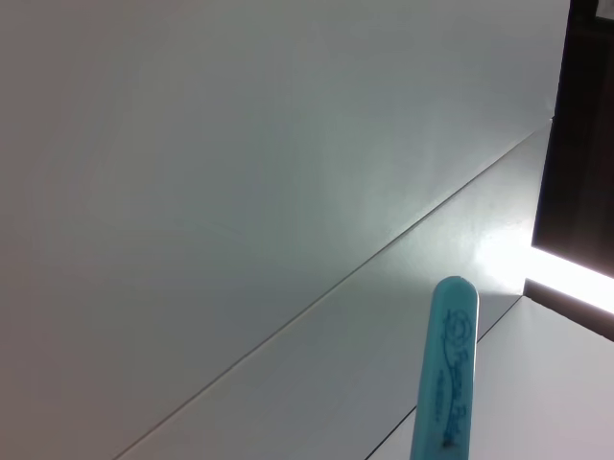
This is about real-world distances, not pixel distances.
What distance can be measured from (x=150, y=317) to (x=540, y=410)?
2.486ft

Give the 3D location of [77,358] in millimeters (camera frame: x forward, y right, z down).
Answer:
(471, -178, 101)

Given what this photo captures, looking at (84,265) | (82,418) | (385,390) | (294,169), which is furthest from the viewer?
(385,390)

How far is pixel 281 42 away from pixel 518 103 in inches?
19.41

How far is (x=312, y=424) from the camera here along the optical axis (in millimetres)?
775

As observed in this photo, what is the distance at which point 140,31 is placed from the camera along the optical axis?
1.328 ft

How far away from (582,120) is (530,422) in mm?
2371

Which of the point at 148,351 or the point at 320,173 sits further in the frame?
the point at 320,173

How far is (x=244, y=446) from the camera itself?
68.5cm

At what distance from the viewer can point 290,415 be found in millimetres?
729

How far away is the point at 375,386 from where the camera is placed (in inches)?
34.05

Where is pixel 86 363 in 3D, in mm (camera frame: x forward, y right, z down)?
(480, -174, 107)

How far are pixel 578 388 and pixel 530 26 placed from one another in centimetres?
61.9

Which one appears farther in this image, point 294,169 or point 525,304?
point 525,304

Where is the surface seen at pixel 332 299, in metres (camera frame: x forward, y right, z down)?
(0.692, 0.038, 0.080)

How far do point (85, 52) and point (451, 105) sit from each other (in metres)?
0.468

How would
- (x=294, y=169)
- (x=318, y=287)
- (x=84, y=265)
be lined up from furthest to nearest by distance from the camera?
(x=318, y=287) > (x=294, y=169) > (x=84, y=265)

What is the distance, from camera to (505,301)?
112.9 cm

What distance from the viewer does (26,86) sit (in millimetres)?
368

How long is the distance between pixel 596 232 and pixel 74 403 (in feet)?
10.424

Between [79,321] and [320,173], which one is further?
[320,173]

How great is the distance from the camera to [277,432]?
0.725m

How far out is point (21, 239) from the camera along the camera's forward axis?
402 mm
